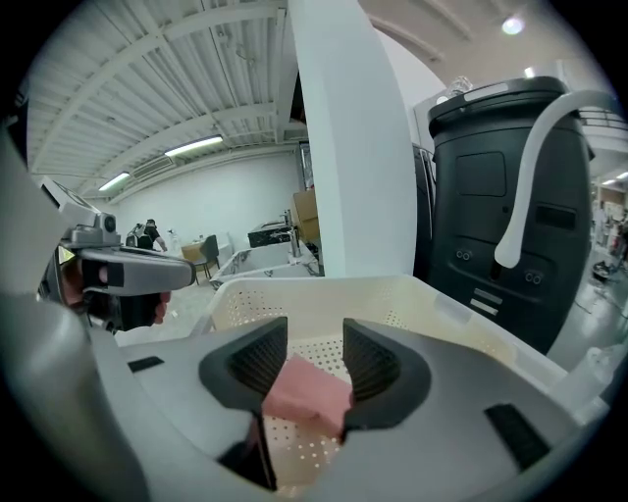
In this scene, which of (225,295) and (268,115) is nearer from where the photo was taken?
(225,295)

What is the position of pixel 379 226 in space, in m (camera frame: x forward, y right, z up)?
(0.344, 0.156, 0.053)

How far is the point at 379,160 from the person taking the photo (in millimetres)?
302

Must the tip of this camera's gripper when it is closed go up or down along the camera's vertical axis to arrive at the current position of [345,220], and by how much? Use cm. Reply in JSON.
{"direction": "up", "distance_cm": 11.6}

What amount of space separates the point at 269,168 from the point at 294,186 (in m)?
0.79

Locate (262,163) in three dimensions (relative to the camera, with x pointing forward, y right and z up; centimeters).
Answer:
(324.0, -130.4, 210.7)

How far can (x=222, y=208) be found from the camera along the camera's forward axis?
3.28 meters

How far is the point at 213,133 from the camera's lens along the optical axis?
2.04 meters

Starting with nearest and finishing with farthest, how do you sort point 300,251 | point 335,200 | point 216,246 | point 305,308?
point 305,308 < point 335,200 < point 300,251 < point 216,246

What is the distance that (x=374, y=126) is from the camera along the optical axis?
0.911 ft

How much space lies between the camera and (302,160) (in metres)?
1.94

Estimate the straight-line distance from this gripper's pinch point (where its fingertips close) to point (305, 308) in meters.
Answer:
0.16

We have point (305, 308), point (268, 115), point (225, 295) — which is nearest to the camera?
point (225, 295)

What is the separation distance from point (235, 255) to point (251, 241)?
1.890 feet

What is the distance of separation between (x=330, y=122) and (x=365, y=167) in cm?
12.6

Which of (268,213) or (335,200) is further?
(268,213)

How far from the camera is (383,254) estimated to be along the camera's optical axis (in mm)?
368

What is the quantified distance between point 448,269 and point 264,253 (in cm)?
96.0

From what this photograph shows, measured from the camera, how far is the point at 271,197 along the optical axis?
345.8 centimetres

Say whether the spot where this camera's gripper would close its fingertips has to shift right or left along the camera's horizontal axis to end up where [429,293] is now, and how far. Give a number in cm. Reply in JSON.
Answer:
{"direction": "right", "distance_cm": 21.8}

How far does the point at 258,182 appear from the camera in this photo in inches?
130.87

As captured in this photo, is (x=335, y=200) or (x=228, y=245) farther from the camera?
(x=228, y=245)

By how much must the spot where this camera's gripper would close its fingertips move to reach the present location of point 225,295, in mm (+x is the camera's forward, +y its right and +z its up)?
(77, -119, -13)

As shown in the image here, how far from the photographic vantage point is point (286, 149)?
312.2cm

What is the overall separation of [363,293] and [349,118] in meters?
0.38

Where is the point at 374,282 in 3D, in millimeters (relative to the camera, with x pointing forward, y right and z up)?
(278, 117, -68)

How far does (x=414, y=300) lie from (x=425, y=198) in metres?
0.71
